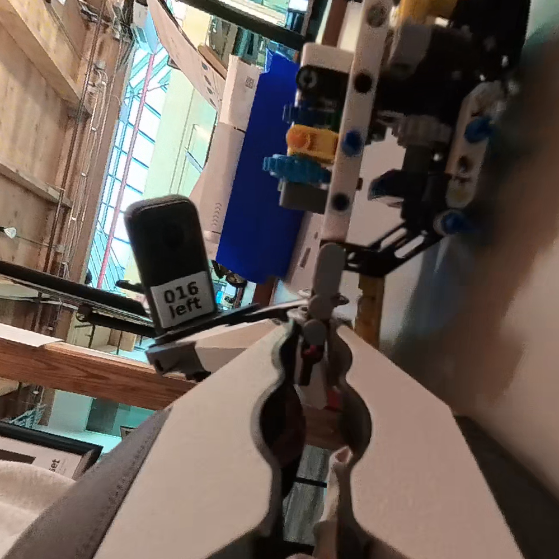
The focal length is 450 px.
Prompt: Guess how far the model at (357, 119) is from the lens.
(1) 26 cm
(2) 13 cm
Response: (2) 13 cm

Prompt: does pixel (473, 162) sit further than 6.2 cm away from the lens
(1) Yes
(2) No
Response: (1) Yes

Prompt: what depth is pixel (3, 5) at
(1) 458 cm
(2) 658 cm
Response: (1) 458 cm

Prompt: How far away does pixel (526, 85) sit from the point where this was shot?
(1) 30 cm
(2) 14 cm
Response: (2) 14 cm

